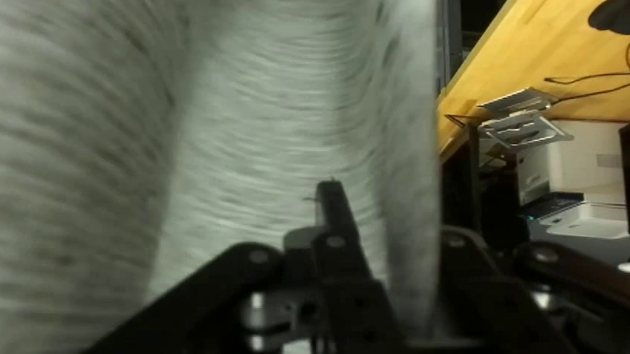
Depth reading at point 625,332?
11.1 cm.

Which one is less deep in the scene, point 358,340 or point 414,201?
Point 358,340.

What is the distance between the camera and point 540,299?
12.3 cm.

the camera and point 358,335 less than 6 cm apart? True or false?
False.

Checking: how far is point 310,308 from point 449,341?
3.4 cm.

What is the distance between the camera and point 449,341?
10.3 cm.

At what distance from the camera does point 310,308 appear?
12.6 cm.

